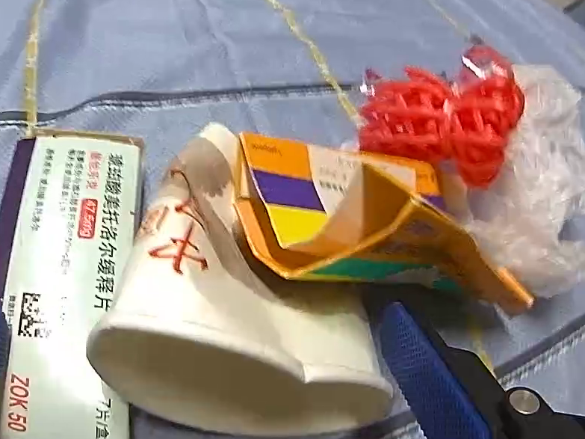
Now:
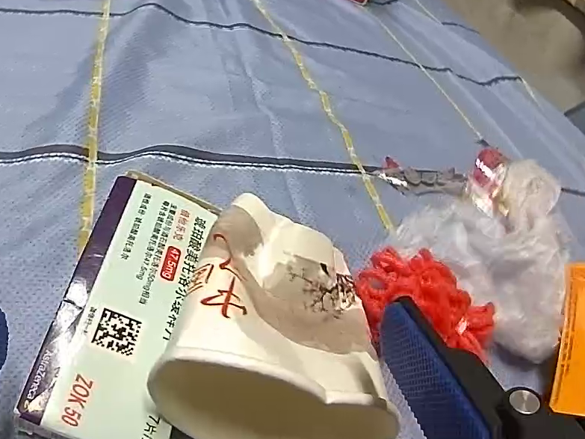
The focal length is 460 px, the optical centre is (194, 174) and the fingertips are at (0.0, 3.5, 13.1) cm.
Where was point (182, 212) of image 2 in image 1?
[93, 155]
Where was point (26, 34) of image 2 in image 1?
out of view
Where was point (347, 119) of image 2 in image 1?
[316, 35]
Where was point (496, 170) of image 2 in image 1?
[487, 68]
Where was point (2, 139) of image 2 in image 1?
out of view
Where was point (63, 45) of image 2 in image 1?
[2, 10]
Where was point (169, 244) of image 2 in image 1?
[83, 197]
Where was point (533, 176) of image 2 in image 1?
[534, 79]
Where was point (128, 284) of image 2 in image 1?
[45, 252]
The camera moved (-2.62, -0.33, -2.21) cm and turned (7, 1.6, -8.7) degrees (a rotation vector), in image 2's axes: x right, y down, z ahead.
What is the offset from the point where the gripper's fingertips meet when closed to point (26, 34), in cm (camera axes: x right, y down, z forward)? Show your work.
In image 1: out of view, so can't triangulate
Depth ~ 28.9 cm
Right of the camera ~ -11.5 cm
Down from the camera ~ -9.5 cm
From the fingertips = (right, down, depth) - fingertips = (-11.5, -9.5, 28.9) - (0.0, 3.5, 13.1) = (-11.5, -13.0, 15.8) cm
If I closed now, would that point be between the fingertips? no
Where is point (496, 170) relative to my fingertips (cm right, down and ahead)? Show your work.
In image 1: (487, 68)
Lens distortion: too large to triangulate
Depth ~ 21.6 cm
Right of the camera ~ 16.7 cm
Down from the camera ~ -0.2 cm
From the fingertips = (right, down, depth) - fingertips = (16.7, -0.2, 21.6) - (0.0, 3.5, 13.1) = (16.7, -3.7, 8.5) cm
If I closed now, would that point be between the fingertips? no
